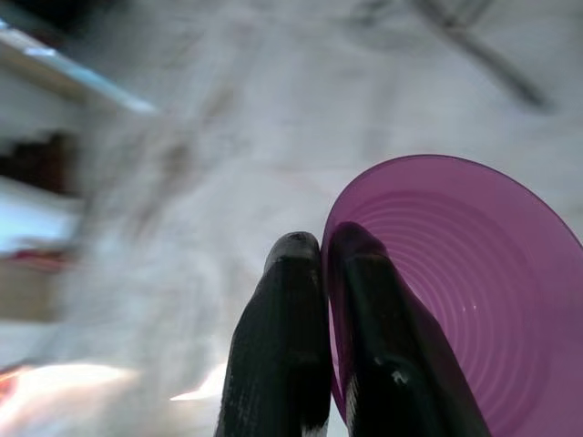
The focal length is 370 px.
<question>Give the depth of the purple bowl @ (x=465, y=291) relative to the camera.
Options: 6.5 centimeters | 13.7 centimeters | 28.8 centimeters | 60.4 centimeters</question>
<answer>13.7 centimeters</answer>
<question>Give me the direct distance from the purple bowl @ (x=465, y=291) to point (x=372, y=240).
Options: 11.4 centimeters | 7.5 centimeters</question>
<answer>7.5 centimeters</answer>
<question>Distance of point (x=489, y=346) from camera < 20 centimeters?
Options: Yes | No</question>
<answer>Yes</answer>
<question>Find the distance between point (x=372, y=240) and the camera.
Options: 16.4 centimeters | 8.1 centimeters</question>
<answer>8.1 centimeters</answer>
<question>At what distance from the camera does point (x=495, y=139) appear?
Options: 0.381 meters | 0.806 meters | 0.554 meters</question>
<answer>0.806 meters</answer>
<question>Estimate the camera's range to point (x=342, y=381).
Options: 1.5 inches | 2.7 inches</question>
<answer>2.7 inches</answer>
